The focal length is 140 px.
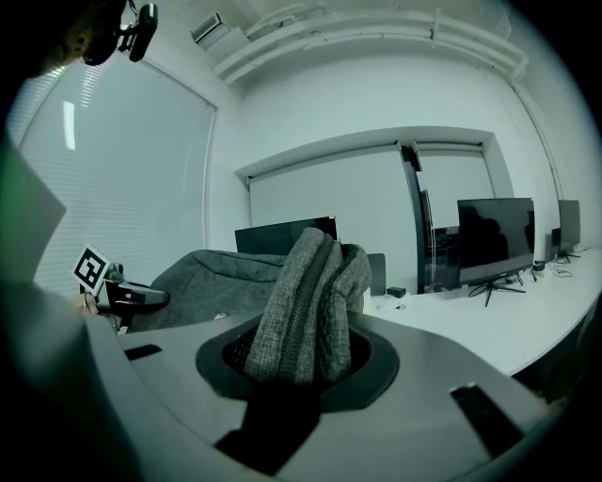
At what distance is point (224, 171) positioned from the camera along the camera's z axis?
102.3cm

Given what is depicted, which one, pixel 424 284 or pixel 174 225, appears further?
pixel 424 284

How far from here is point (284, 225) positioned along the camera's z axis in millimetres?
713

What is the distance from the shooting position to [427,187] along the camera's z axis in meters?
0.771

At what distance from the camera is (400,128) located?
65.9 cm

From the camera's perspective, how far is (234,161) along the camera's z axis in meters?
1.102

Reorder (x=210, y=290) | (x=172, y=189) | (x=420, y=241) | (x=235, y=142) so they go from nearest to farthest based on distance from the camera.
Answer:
(x=210, y=290), (x=172, y=189), (x=420, y=241), (x=235, y=142)

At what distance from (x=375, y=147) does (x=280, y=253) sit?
0.979 meters

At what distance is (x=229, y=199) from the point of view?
107.5 cm

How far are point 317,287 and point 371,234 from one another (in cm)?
91.6

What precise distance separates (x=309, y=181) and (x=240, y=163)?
624 mm

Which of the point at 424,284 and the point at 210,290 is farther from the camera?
the point at 424,284

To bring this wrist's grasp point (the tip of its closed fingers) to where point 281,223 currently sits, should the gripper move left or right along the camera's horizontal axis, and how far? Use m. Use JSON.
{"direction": "left", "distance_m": 0.093}

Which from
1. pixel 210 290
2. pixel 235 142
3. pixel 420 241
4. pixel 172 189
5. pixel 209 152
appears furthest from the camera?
pixel 235 142

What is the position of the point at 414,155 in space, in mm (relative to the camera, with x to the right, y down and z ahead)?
(839, -618, 799)

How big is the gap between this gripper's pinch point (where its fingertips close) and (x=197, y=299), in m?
0.214

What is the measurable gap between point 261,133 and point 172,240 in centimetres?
104.6

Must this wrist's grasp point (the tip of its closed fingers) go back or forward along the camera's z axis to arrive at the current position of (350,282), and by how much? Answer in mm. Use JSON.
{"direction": "back", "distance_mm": 18}

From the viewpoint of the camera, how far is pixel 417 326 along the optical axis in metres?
0.377

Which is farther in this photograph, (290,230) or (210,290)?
(290,230)

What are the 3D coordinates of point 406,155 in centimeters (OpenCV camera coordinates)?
(77.6, -61.2, 81.4)

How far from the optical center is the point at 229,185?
1.080 metres

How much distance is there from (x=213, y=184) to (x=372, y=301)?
1.296 meters

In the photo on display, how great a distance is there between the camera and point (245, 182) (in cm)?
124.7

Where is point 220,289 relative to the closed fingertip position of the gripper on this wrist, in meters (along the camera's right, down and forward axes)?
(-0.133, 0.035, 0.114)

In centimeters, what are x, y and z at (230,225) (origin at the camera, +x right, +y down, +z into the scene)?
(-56.1, -10.9, 106.5)

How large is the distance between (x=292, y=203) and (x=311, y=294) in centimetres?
105.1
